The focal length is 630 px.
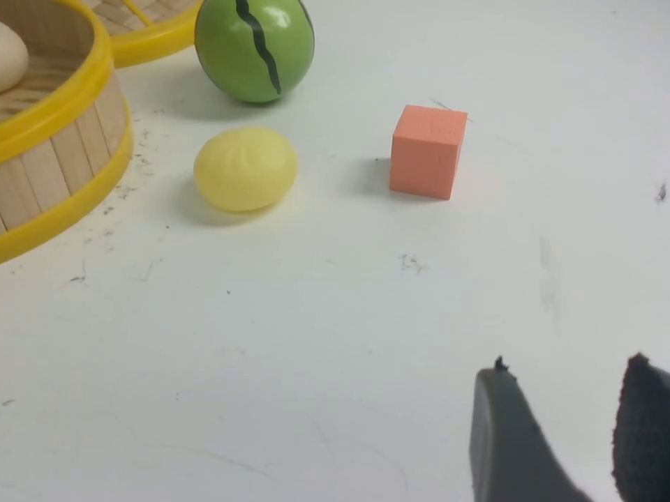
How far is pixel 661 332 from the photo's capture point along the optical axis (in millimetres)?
272

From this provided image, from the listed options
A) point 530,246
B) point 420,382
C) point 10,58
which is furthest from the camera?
point 10,58

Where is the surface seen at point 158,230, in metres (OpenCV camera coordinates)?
(-0.092, -0.011, 0.328)

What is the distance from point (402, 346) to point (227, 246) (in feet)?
0.35

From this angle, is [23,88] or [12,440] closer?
[12,440]

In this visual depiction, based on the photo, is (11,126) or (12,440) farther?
(11,126)

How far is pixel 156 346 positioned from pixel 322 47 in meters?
0.30

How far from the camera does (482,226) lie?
12.82 inches

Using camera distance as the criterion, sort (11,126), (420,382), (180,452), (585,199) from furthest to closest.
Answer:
(585,199), (11,126), (420,382), (180,452)

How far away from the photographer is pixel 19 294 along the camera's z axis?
0.29 metres

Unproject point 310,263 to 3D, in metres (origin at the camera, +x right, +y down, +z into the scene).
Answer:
(-0.012, 0.006, 0.308)

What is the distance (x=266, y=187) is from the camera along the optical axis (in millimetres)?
324

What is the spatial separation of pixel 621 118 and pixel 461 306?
19.8 cm

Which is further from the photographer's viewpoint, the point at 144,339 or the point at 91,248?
the point at 91,248

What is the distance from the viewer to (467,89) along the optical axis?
1.418ft

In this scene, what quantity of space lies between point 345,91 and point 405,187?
119 millimetres

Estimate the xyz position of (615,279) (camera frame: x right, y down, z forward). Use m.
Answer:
(0.129, 0.013, 0.296)

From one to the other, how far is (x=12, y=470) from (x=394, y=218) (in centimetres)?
20.6

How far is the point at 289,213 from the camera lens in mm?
337

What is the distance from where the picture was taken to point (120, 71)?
1.514 feet

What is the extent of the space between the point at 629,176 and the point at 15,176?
0.32m

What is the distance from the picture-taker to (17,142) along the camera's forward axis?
285 mm

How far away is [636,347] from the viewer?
267 mm
